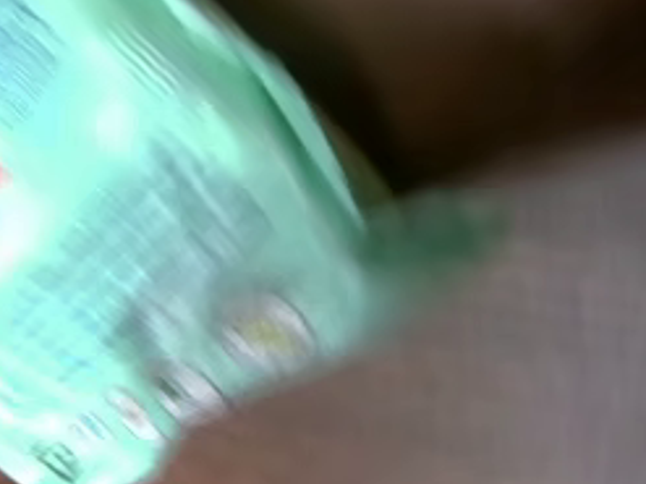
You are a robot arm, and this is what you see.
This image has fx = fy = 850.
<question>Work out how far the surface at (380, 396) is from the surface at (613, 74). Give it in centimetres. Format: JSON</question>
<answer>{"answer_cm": 6.3}</answer>
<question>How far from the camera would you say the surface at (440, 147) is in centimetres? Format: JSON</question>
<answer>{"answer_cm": 11.5}</answer>
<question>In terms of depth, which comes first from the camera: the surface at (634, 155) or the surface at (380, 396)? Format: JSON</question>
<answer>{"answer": "surface at (634, 155)"}</answer>
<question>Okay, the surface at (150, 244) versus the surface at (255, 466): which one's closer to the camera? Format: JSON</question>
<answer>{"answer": "surface at (150, 244)"}</answer>
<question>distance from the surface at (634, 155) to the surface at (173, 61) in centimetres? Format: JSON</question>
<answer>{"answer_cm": 5.6}</answer>
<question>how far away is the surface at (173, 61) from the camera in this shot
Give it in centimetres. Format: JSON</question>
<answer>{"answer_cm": 9.1}</answer>
